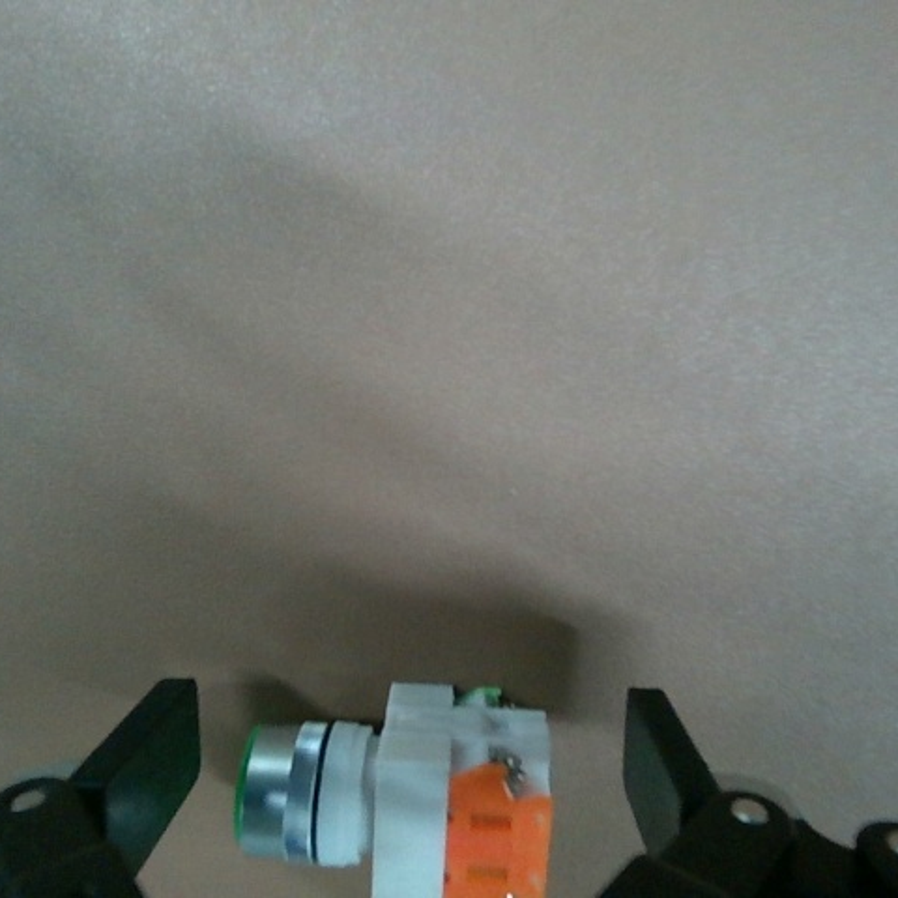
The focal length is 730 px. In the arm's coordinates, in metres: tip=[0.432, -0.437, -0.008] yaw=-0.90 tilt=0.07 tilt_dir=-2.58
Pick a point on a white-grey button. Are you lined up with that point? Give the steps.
White-grey button: at (416, 797)
Spot straight below the gripper: (413, 731)
Offset right in the picture ≈ 0.003 m
Offset up in the picture ≈ 0.005 m (measured parallel to the ground, though from here the point appears below the landing spot)
Picture right, in the arm's axes = (cos(yaw), sin(yaw)) = (cos(-0.90), sin(-0.90)) = (0.622, -0.783)
Picture up, in the arm's axes = (-sin(yaw), cos(yaw)) = (0.783, 0.622)
Move = offset right × picture right + offset up × picture up = 0.003 × (0.622, -0.783) + 0.005 × (0.783, 0.622) = (0.006, 0.001) m
Target = tip + move = (0.432, -0.437) + (0.006, 0.001) = (0.438, -0.436) m
Length of the move = √(0.006² + 0.001²) = 0.006 m
Lined up (within 0.02 m)? 0.006 < 0.02, so yes
